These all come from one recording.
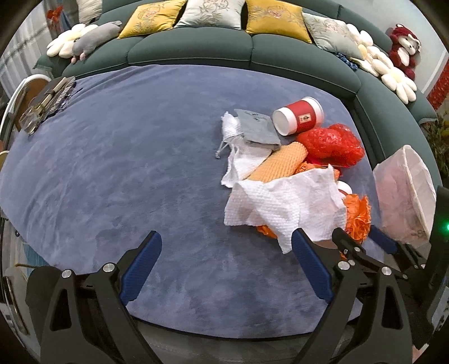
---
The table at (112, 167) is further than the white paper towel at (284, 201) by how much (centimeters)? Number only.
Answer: 6.8
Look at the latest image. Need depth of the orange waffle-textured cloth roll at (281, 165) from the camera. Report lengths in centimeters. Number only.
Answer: 23.8
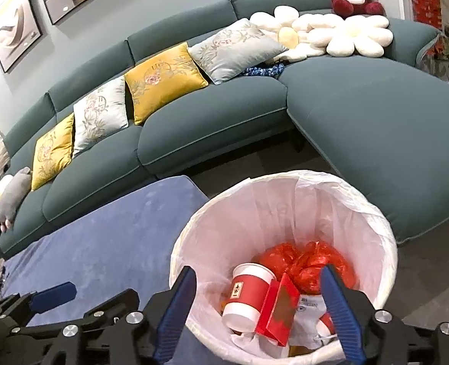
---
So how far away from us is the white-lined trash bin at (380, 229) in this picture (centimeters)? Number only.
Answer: 20.7
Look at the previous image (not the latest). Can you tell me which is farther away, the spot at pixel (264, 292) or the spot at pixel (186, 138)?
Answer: spot at pixel (186, 138)
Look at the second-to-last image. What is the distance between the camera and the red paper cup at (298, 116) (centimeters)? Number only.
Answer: 27.3
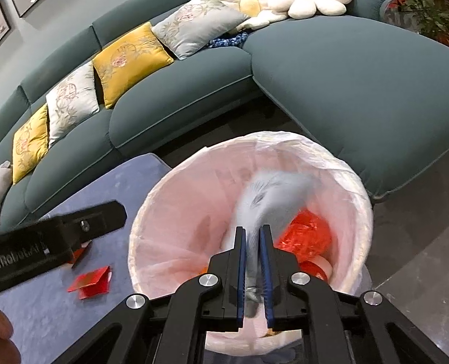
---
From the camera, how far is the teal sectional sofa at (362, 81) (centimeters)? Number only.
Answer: 48.9
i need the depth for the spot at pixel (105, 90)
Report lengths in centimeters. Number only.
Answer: 109.0
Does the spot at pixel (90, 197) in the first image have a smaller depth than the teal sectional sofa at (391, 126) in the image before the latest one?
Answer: yes
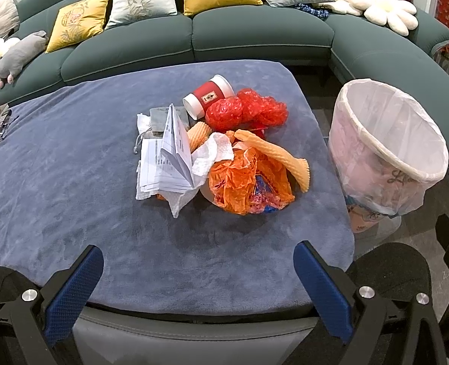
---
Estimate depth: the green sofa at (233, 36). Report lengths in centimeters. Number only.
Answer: 89.2
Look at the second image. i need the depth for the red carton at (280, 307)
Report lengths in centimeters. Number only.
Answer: 26.4
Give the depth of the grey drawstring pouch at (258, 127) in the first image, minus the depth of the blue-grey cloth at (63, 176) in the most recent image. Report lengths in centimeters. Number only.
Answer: -10.3
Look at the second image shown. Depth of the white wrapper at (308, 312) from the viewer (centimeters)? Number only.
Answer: 27.9
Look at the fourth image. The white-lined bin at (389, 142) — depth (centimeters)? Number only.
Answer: 44.0
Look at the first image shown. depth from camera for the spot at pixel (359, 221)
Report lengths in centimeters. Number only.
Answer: 15.4
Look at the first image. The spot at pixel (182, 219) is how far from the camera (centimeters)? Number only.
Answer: 23.0
